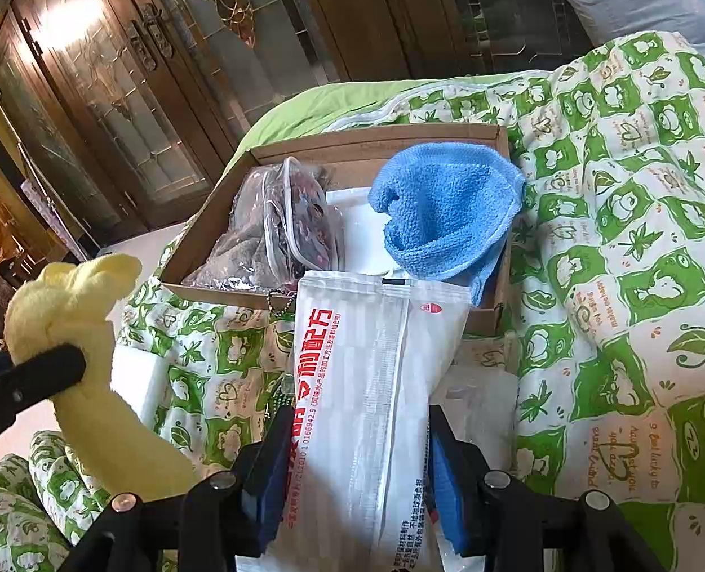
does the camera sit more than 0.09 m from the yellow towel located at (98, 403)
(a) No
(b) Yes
b
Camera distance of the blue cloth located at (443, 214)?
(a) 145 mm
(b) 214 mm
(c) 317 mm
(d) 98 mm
b
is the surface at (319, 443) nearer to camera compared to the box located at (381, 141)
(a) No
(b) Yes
b
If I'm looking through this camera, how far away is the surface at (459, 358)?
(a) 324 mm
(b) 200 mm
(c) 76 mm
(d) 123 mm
b
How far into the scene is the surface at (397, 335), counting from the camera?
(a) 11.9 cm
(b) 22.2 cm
a
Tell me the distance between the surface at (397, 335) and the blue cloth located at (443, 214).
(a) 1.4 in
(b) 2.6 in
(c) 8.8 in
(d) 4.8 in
d
